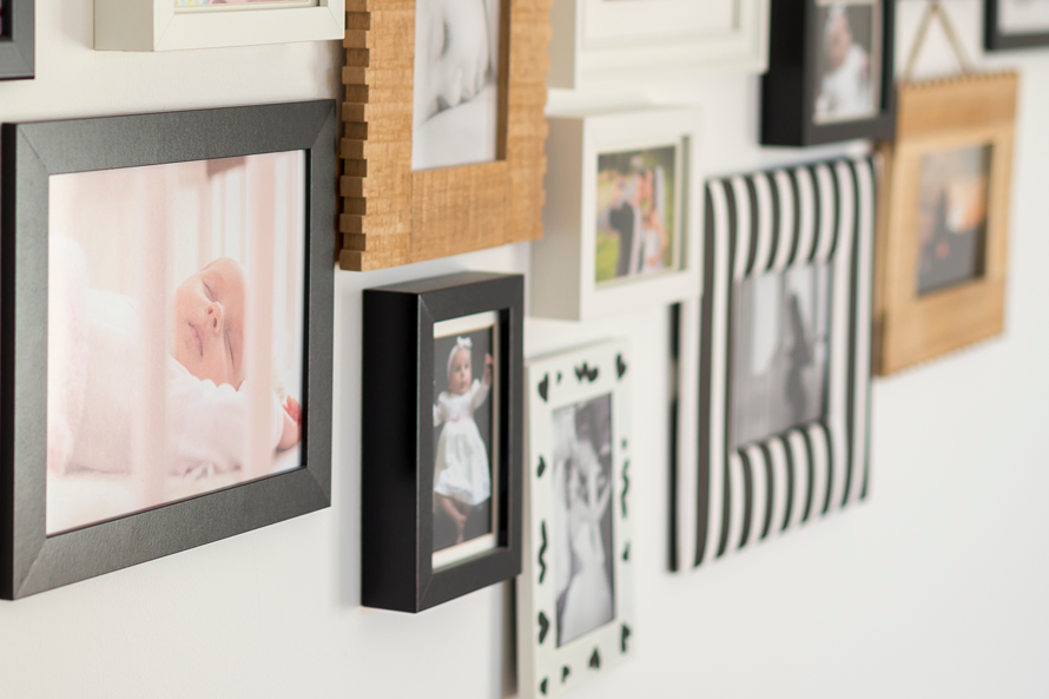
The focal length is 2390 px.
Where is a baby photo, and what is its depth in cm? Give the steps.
Position in the image: (172, 331)
Opposite edges: (123, 515), (215, 159)
Apparent size = √((215 − 123)² + (515 − 159)²) = 368 px
True size ≈ 19.0 cm
Distance = focal length × true size ÷ apparent size = 2390 × 19.0 ÷ 368 = 123.4 cm
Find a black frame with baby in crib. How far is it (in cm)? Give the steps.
Position in the image: (28, 337)
Opposite edges: (97, 574), (196, 112)
Apparent size = √((196 − 97)² + (574 − 112)²) = 472 px
True size ≈ 23.8 cm
Distance = focal length × true size ÷ apparent size = 2390 × 23.8 ÷ 472 = 120.5 cm
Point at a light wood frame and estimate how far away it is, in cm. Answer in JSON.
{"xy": [389, 18], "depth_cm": 133.9}
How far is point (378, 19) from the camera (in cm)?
133.2
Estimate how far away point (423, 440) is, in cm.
136.3
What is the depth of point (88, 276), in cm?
119.5
